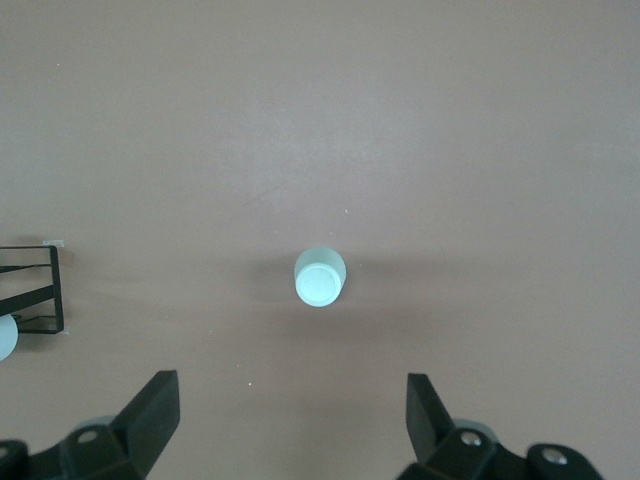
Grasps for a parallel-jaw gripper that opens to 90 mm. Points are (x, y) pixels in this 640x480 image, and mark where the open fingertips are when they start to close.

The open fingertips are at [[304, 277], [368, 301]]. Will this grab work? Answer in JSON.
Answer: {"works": false, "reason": "finger_hits_object"}

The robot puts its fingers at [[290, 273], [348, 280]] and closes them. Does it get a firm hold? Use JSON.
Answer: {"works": true}

